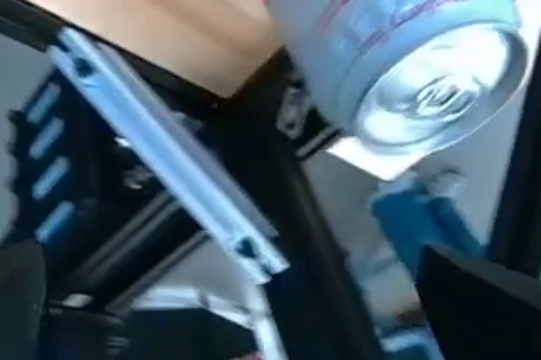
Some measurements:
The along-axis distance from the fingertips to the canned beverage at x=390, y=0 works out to 65 millimetres.
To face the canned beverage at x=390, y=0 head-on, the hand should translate 45 millimetres right and 47 millimetres up.
